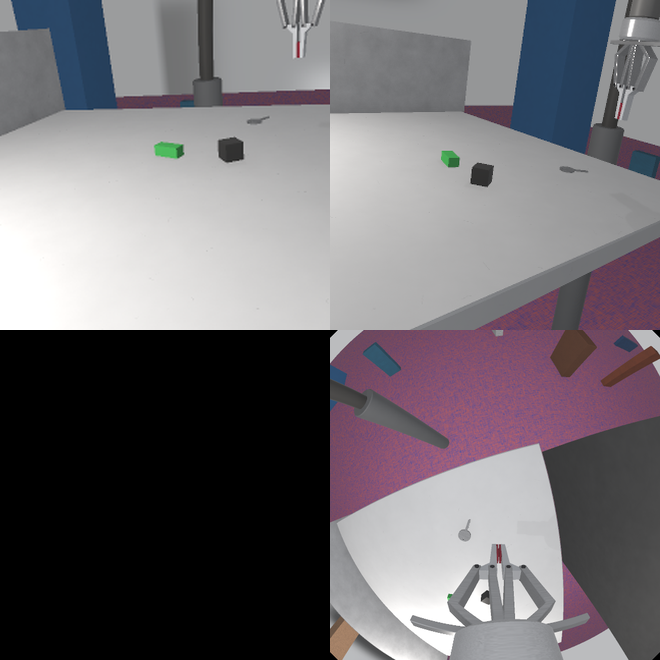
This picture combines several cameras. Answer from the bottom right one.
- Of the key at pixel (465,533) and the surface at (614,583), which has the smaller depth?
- I'd say the key at pixel (465,533).
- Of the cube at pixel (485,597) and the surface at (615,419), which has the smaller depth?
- I'd say the cube at pixel (485,597).
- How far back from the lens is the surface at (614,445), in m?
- I'd say 0.321 m.
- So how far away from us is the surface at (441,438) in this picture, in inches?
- 32.1 in.
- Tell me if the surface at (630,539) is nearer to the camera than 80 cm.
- Yep
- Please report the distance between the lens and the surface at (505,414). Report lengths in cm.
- 94.9 cm, roughly.
